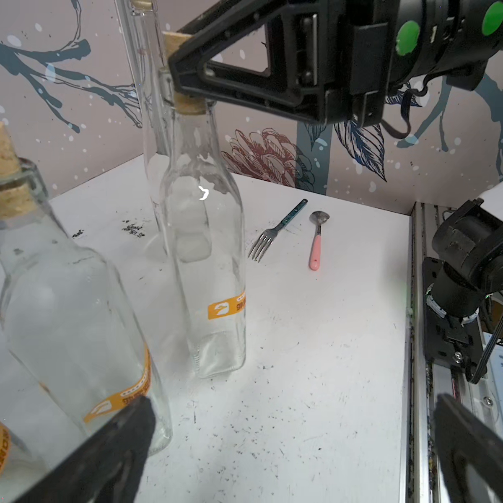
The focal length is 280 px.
- Teleop check — nudging the hand 5.7 cm forward, would it still be short of the gripped bottle at 209,243? Return a boolean.
- True
- Q: in the gripper's own frame, how should the end effector translate to align with the gripped bottle at 209,243?
- 5.4 cm to the left, 0.5 cm up.
